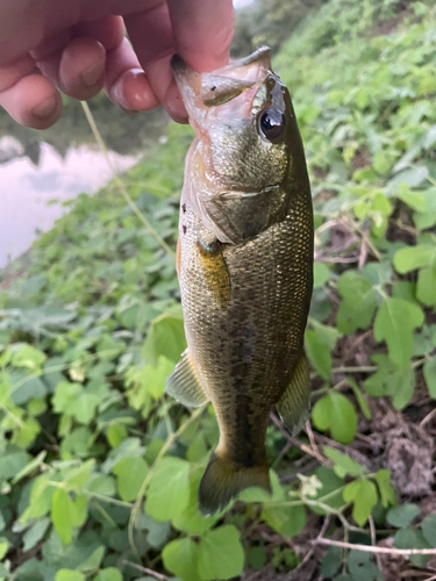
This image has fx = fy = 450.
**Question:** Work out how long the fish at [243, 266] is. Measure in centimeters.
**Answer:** 18.0 cm

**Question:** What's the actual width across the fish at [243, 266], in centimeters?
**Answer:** 5.6 cm

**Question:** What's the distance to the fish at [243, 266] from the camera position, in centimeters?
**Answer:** 18.8 cm

